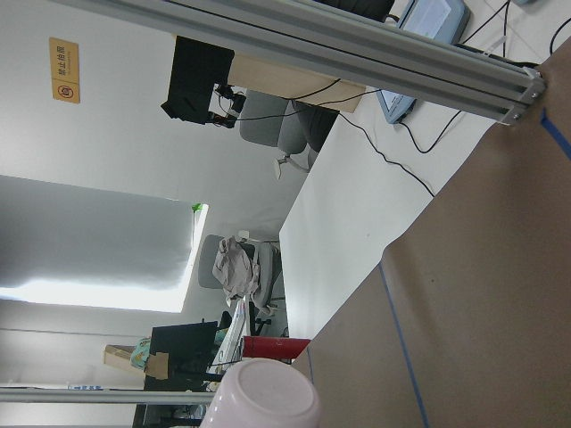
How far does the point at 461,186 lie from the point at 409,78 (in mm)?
229

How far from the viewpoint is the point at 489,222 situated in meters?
0.561

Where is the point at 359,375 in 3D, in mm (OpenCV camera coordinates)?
(147, 327, 826)

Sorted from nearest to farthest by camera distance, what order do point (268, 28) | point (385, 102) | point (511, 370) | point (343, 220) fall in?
point (268, 28) → point (511, 370) → point (385, 102) → point (343, 220)

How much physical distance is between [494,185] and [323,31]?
0.319m

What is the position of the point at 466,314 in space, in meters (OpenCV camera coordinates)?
(0.251, 0.142, 0.577)

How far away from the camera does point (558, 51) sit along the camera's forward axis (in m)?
0.488

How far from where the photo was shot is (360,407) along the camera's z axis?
807 mm

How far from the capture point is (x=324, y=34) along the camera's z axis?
42.0 cm

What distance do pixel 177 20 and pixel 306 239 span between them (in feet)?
3.775

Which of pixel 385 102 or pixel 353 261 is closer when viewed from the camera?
pixel 385 102

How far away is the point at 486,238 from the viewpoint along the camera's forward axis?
0.560 m

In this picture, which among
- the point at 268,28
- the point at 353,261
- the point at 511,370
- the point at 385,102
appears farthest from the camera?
the point at 353,261

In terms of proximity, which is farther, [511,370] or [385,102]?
[385,102]

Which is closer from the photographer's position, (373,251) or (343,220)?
(373,251)

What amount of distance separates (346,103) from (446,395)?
87.5 cm

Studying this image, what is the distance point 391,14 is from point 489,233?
29.79 inches

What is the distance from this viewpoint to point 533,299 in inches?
18.99

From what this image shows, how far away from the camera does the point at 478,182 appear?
0.588 metres

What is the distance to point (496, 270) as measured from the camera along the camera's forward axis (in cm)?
53.9

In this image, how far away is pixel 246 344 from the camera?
1.248 meters

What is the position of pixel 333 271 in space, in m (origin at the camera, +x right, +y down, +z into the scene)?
(0.141, 0.178, 1.250)

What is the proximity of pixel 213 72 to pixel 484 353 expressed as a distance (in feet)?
3.099
